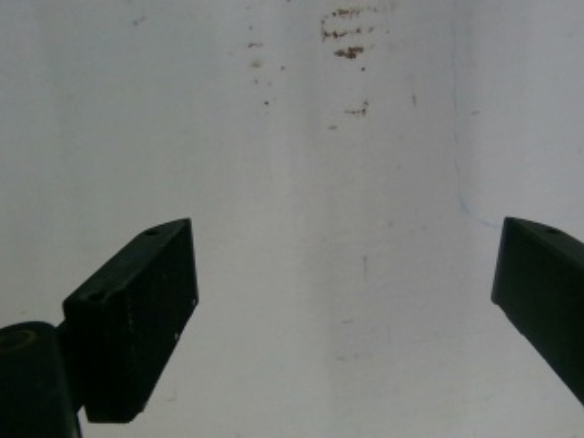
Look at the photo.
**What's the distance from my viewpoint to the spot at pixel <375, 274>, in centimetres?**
About 25.2 cm

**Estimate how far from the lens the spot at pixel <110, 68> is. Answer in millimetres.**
About 223 mm

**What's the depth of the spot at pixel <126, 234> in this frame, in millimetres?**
About 241 mm

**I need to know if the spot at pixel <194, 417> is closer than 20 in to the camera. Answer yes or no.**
Yes

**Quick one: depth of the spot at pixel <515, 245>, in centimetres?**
About 9.3 cm

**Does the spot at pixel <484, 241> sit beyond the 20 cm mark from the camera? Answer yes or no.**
Yes

